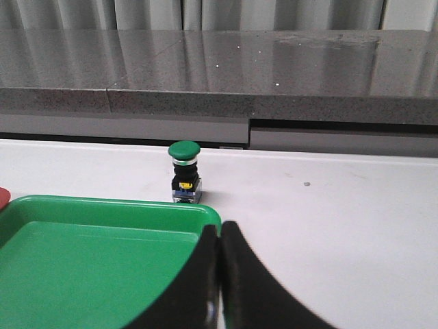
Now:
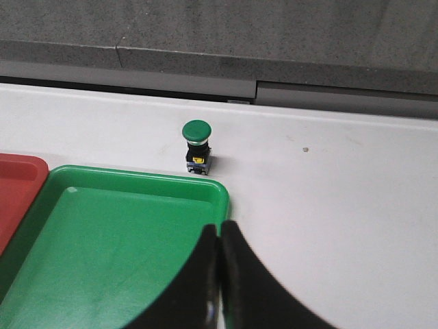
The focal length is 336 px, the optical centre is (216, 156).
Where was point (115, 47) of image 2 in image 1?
[105, 90]
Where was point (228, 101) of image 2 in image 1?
[220, 148]
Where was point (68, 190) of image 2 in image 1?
[29, 224]
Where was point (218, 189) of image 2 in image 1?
[208, 212]
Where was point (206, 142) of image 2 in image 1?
[194, 163]
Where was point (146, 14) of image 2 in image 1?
[140, 71]
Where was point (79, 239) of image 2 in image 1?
[30, 275]
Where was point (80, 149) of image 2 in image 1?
[53, 188]
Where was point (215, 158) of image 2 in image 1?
[205, 193]
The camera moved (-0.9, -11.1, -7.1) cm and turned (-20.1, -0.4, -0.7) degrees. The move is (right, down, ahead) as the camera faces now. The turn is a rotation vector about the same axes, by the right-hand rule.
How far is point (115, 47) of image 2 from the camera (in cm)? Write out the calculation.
In image 1: (105, 90)
Lens distortion: small
Corrected for the turn = (105, 90) rotated by (20.1, 0.4, 0.7) degrees = (93, -49)
Shift in y = -49 − 47 = -96 px
Pixels from centre = -49 − 156 = -205 px
Depth = (focal length × move down − pixels from centre × move ahead) / shift = (336 × (-11.1) − (-205) × (-7.1)) / (-96) = (-3729.6 − 1455.5) / (-96) = -5185.1 / (-96) = 54.0 cm
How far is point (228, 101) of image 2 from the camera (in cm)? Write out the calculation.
In image 1: (220, 148)
Lens distortion: small
Corrected for the turn = (220, 148) rotated by (20.1, 0.4, 0.7) degrees = (224, 24)
Shift in y = 24 − 101 = -77 px
Pixels from centre = 24 − 156 = -132 px
Depth = (focal length × move down − pixels from centre × move ahead) / shift = (336 × (-11.1) − (-132) × (-7.1)) / (-77) = (-3729.6 − 937.2) / (-77) = -4666.8 / (-77) = 60.6 cm
